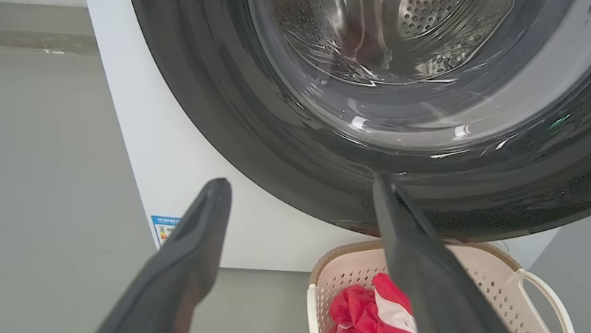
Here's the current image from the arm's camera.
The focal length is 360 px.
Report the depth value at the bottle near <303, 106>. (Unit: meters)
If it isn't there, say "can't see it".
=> can't see it
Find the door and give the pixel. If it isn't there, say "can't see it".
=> <196, 50>
